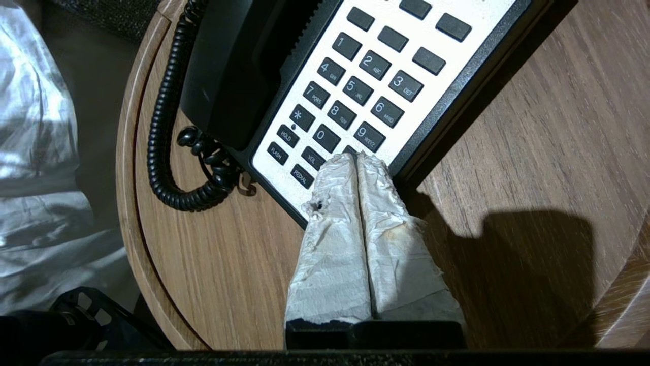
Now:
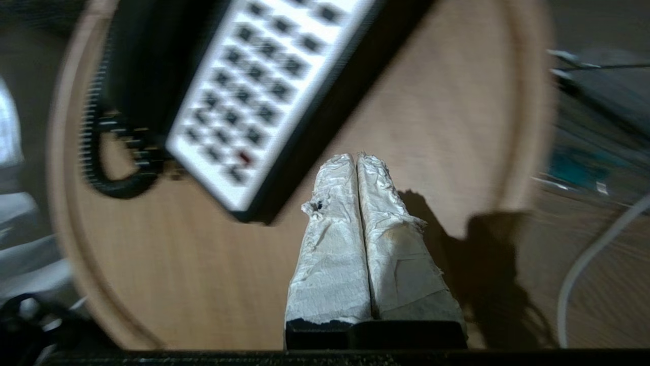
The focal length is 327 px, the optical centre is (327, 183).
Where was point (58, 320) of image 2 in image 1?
[109, 317]
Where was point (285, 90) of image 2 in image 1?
[386, 111]
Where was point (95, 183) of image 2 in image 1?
[161, 193]
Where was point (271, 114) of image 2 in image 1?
[371, 135]
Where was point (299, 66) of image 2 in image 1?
[406, 85]
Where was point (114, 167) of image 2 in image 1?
[183, 177]
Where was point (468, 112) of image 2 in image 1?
[596, 138]
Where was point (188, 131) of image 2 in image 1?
[271, 147]
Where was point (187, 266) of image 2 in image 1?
[258, 283]
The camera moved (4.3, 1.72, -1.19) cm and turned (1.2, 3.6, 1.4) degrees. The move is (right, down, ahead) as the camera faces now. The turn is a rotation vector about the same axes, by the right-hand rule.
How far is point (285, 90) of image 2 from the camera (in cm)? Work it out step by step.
In image 1: (386, 111)
Lens distortion: small
With the camera's turn undone = (386, 111) rotated by (-1.2, -3.6, -1.4) degrees = (363, 118)
Disparity in x = 363 − 285 = 78 px
Pixels from centre = 363 − 327 = 36 px
Depth = (focal length × move right − pixels from centre × move ahead) ÷ disparity = (327 × 4.3 − 36 × (-1.19)) ÷ 78 = (1406.1 − (-42.84)) ÷ 78 = 1448.94 ÷ 78 = 18.6 cm
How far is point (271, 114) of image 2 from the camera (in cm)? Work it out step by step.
In image 1: (371, 135)
Lens distortion: small
With the camera's turn undone = (371, 135) rotated by (-1.2, -3.6, -1.4) degrees = (349, 141)
Disparity in x = 349 − 271 = 78 px
Pixels from centre = 349 − 327 = 22 px
Depth = (focal length × move right − pixels from centre × move ahead) ÷ disparity = (327 × 4.3 − 22 × (-1.19)) ÷ 78 = (1406.1 − (-26.18)) ÷ 78 = 1432.28 ÷ 78 = 18.4 cm
